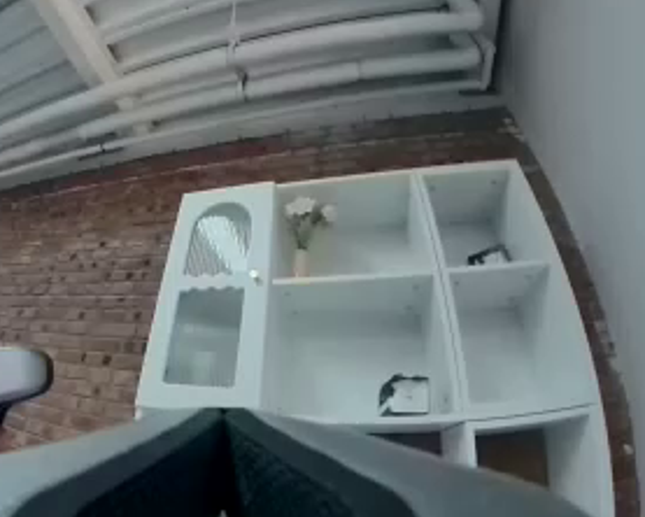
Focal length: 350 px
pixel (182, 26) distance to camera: 1.50 m
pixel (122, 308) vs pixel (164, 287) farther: Pixel (122, 308)
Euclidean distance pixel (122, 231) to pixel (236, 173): 0.64 m
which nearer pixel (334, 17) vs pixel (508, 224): Pixel (508, 224)
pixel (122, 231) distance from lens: 1.53 m
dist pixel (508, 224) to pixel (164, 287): 1.06 m
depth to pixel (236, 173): 1.63 m
